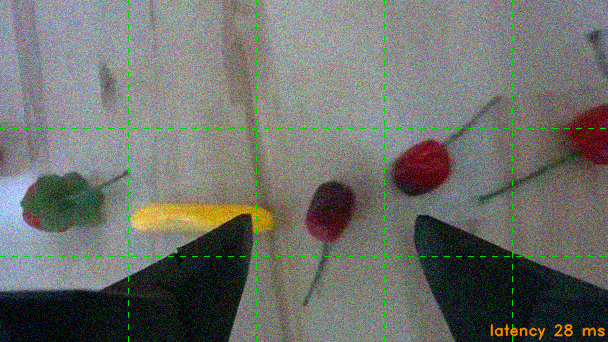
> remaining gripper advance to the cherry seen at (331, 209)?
The approach depth from the fingertips to the cherry seen at (331, 209) is about 1.3 cm.
